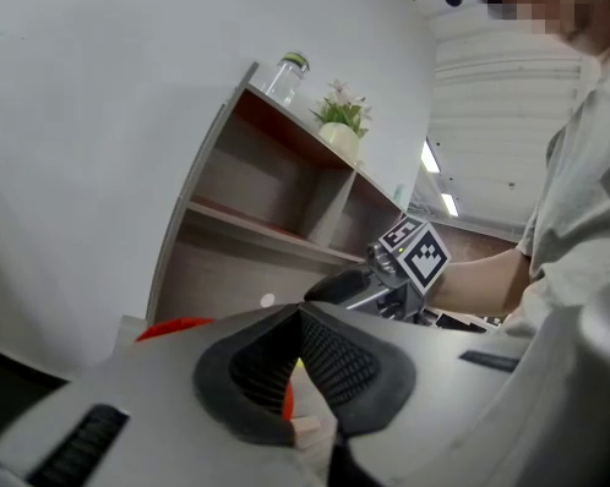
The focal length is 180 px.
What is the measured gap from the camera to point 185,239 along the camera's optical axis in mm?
358

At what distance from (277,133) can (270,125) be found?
0.111 ft

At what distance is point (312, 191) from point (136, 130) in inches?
17.64

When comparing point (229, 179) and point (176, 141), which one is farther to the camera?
point (229, 179)

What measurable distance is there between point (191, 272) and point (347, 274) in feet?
1.136

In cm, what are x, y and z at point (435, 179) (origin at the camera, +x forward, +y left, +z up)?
(296.2, -245.0, 110.9)

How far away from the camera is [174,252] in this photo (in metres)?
0.353

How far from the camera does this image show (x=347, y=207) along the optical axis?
0.631m

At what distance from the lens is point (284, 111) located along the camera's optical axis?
272mm

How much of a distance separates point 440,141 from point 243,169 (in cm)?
287.7

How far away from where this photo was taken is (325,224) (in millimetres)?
444

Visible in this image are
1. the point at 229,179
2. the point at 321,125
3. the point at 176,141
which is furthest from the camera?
the point at 321,125

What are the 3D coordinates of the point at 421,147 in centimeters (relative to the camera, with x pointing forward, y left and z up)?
(87.4, -67.4, 51.6)

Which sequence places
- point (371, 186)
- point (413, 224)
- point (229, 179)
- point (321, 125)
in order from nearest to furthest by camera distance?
point (413, 224)
point (229, 179)
point (321, 125)
point (371, 186)

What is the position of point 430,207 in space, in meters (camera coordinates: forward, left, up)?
(4.128, -3.131, 0.807)

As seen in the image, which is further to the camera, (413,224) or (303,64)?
(303,64)

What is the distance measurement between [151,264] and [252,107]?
1.294 feet

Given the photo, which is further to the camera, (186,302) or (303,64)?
(186,302)

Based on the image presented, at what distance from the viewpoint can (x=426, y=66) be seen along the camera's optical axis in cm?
74.8

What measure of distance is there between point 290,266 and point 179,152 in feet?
1.395

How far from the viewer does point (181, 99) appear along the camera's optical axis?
10.03 inches

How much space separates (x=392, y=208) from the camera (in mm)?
623

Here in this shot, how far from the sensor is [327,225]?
439 mm
